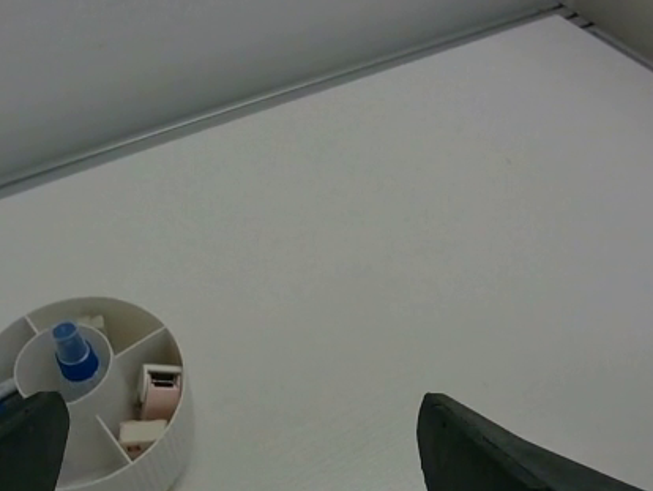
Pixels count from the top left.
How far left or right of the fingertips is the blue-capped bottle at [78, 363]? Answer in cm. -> Should be 10.3 centimetres left.
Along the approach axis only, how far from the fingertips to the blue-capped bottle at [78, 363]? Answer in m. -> Something like 0.136 metres.
